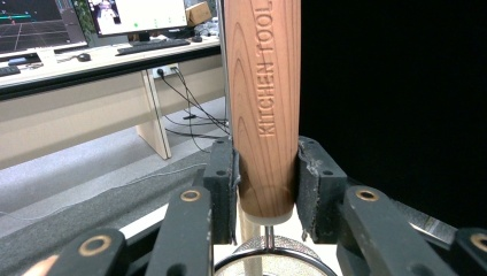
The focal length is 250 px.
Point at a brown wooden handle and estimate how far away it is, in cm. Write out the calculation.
Pixel: (264, 108)
Edge pixels: (231, 112), (299, 112)
Span in the image = 299 − 231 = 68 px
True span ≈ 2.5 cm
Depth = focal length × true span ÷ span in the image = 250 × 2.5 ÷ 68 = 9.2 cm
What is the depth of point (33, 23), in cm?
148.2
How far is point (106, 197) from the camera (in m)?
1.520
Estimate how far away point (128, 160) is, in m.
1.863
